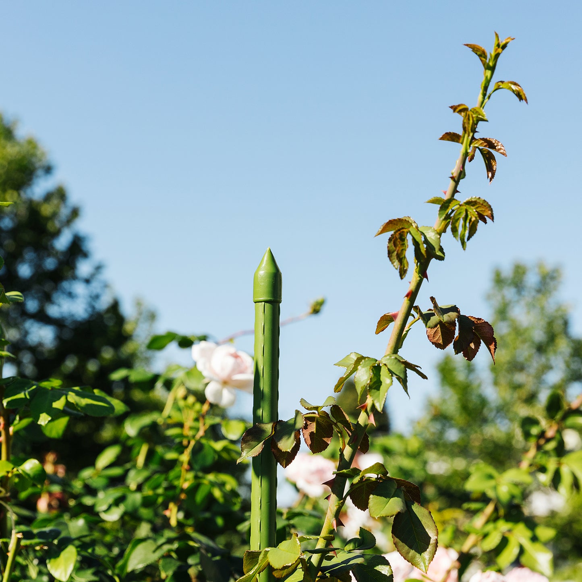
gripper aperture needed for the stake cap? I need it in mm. 18 mm
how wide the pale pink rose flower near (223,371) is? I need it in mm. 55 mm
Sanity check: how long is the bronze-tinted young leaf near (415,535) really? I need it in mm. 39 mm
